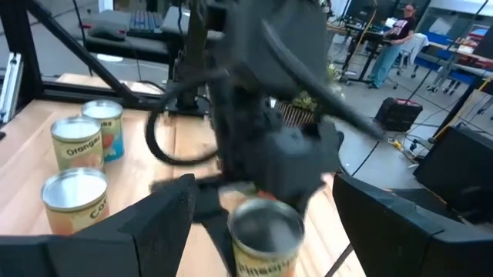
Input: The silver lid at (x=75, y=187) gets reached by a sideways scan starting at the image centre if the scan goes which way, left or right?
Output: left
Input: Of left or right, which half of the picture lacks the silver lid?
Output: right
